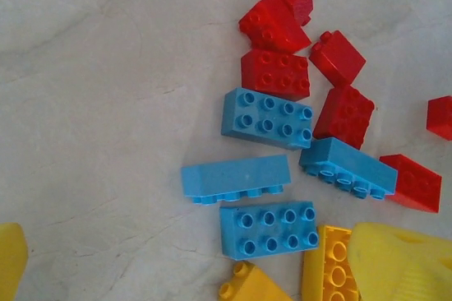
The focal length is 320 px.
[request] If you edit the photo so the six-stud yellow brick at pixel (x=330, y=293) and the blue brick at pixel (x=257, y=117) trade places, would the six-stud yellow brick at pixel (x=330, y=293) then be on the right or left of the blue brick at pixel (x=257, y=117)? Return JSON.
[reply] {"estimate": "left"}
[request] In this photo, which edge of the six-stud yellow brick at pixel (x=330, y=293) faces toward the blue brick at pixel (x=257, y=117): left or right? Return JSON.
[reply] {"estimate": "left"}
